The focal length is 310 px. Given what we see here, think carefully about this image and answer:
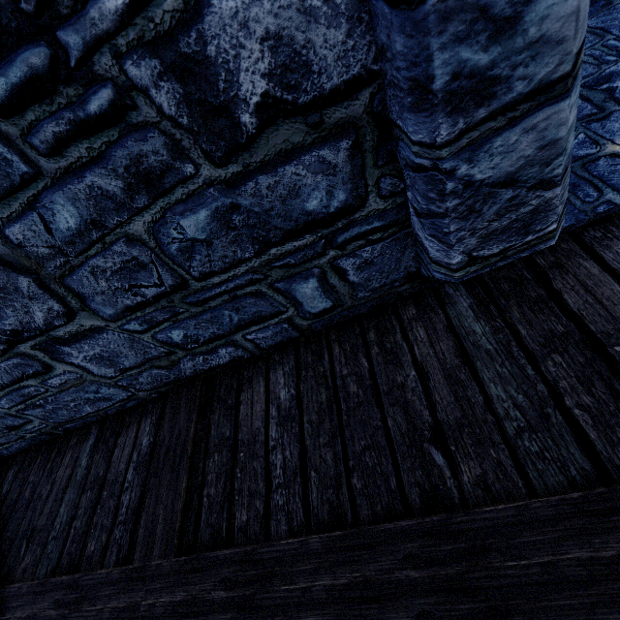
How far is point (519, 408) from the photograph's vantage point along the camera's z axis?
49.3 inches

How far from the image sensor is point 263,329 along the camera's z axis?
1948 millimetres

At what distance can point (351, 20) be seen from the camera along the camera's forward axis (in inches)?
35.1

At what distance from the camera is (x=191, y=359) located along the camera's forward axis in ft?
6.99

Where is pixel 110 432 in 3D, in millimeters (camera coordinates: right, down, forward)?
(-1608, 990, 2504)

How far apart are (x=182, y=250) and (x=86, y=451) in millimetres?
2172

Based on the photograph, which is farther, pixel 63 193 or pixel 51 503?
pixel 51 503

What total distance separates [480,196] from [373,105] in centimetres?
49

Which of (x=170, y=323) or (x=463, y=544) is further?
(x=170, y=323)

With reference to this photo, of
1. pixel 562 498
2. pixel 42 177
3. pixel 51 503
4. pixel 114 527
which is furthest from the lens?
pixel 51 503

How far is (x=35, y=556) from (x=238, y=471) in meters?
1.77

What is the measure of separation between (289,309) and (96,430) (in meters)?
2.12

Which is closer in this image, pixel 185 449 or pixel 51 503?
pixel 185 449

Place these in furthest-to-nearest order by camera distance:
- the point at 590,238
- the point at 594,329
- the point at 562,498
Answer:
the point at 590,238
the point at 594,329
the point at 562,498

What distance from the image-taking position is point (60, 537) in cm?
213

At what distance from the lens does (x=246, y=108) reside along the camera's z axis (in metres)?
1.03

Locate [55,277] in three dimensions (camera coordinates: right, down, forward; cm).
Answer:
(-122, -16, 149)

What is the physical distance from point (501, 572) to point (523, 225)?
1.21 metres

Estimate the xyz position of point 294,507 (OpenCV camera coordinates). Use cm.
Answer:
(-7, 94, 147)

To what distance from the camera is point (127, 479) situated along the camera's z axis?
2.12m

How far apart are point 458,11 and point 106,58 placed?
37.8 inches

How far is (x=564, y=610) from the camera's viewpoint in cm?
91

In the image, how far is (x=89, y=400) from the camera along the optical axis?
7.99 ft
